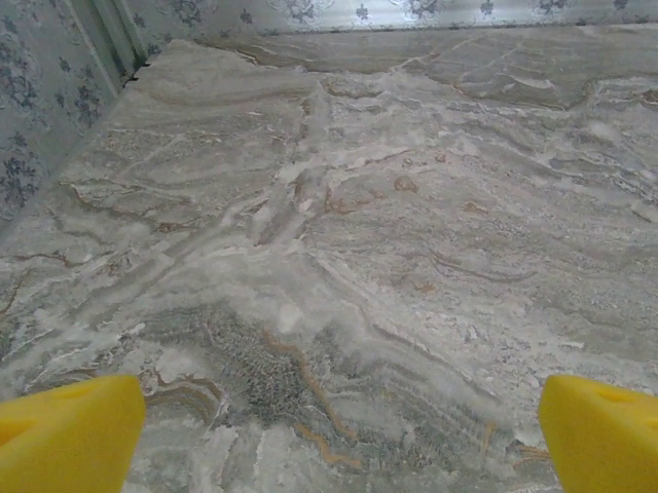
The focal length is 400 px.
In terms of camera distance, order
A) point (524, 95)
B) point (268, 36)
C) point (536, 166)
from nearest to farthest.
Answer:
point (536, 166) → point (524, 95) → point (268, 36)

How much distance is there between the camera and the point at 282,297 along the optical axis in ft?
0.655

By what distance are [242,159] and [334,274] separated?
11.9 centimetres

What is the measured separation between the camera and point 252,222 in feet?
0.774

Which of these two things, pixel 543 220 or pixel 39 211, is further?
pixel 39 211

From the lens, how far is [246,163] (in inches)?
10.76

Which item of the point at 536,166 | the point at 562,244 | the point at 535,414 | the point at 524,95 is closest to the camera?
the point at 535,414

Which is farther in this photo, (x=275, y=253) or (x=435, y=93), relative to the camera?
(x=435, y=93)

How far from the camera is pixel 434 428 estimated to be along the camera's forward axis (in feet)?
0.510

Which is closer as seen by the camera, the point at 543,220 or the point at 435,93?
the point at 543,220

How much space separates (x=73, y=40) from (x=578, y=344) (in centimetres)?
50.6

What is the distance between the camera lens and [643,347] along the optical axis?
171 mm

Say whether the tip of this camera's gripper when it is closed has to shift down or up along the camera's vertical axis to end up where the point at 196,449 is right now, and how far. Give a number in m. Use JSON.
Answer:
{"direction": "down", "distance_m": 0.044}

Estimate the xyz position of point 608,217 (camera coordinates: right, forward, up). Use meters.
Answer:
(0.155, 0.220, 0.016)

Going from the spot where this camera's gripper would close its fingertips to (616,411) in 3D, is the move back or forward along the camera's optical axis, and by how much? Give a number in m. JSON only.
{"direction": "back", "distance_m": 0.022}

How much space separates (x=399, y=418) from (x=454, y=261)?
8.6cm

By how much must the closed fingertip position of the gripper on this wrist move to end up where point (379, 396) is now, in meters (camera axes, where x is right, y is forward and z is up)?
(0.020, 0.072, -0.027)

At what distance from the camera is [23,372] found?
0.597 feet

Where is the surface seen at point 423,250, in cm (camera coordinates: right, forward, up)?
(5.1, 21.4, -0.2)

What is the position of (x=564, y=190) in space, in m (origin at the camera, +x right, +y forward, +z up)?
(0.141, 0.237, 0.033)

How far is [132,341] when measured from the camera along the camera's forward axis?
0.189 meters

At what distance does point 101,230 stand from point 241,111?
142 mm

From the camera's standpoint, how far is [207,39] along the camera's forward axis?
16.50 inches

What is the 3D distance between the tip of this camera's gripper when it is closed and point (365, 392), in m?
0.079

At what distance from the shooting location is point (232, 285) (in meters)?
0.207

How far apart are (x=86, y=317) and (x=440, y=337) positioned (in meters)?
0.172
